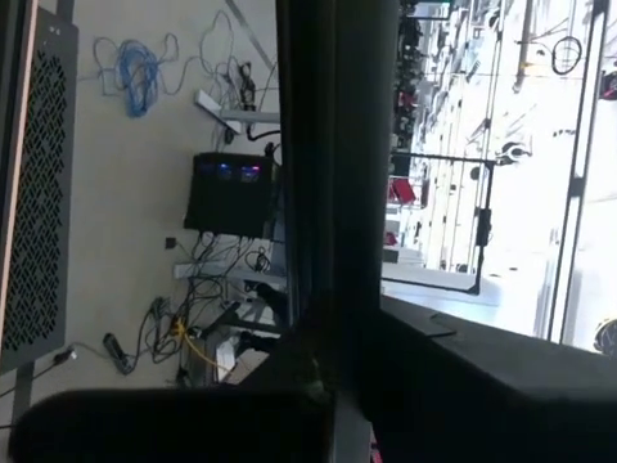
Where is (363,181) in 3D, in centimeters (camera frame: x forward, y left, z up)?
(7.4, -1.0, 0.9)

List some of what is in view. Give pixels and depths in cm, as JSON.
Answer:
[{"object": "computer box", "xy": [230, 193], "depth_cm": 240.4}]

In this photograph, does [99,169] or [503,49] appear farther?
[503,49]

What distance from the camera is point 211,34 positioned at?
2460 mm

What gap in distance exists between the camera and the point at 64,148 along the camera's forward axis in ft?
2.468

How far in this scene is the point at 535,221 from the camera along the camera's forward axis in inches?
134.30

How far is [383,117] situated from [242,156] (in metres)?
2.410

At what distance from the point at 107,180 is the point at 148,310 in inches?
30.32

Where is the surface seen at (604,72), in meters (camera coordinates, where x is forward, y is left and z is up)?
(3.295, -2.338, 1.253)

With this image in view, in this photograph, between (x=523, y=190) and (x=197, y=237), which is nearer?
(x=197, y=237)

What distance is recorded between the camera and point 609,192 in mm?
3277

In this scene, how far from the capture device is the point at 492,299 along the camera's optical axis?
3462 millimetres

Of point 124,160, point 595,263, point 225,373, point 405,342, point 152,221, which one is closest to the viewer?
point 405,342

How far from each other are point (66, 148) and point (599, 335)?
3.819 meters

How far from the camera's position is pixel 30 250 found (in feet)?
2.292

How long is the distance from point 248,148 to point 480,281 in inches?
81.78

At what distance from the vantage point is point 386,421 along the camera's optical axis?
79 millimetres

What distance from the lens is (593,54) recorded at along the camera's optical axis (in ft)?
10.881
